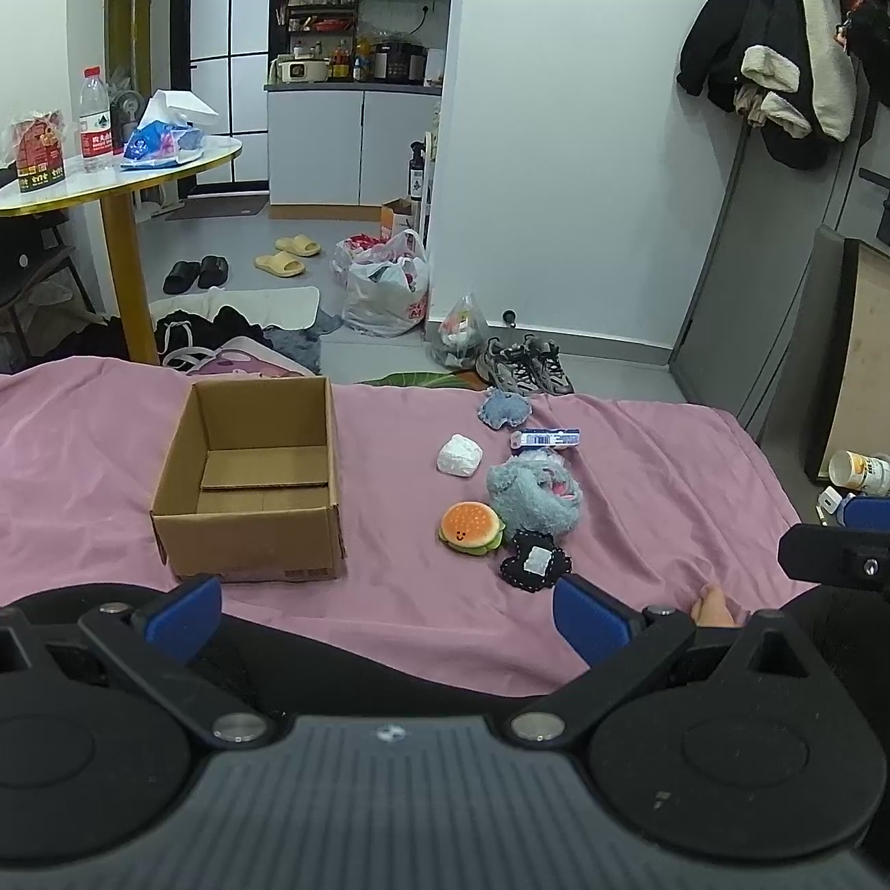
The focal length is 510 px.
(1) which is narrower irl: the plush hamburger located at (472, 530) or the grey fluffy toy located at (532, 489)?
Solution: the plush hamburger
(2) Which way, left or right, should the grey fluffy toy located at (532, 489) be dragged across the image to reach the cardboard box located at (229, 483)?
Solution: left
(3) Which direction, right or left, would a robot push the cardboard box located at (229, 483) to get it to the plush hamburger located at (472, 530)?
Solution: right
